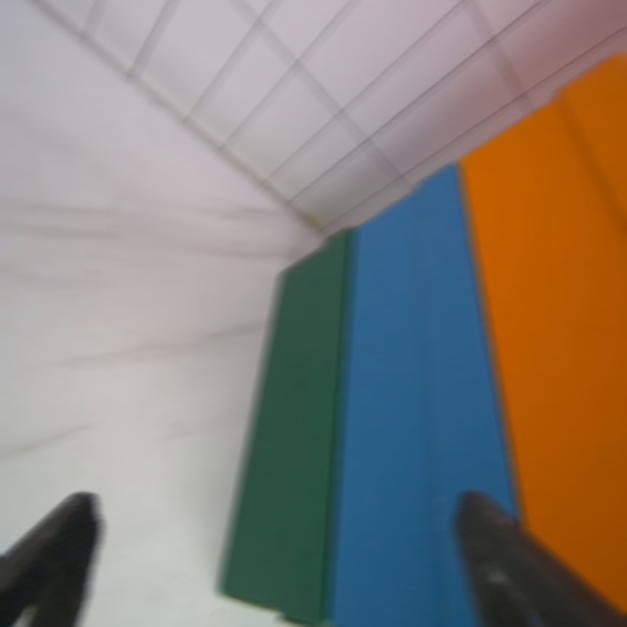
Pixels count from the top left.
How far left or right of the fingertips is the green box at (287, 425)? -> 2.3 cm to the right, more or less.
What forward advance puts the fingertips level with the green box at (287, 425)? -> Looks like 18.3 cm.
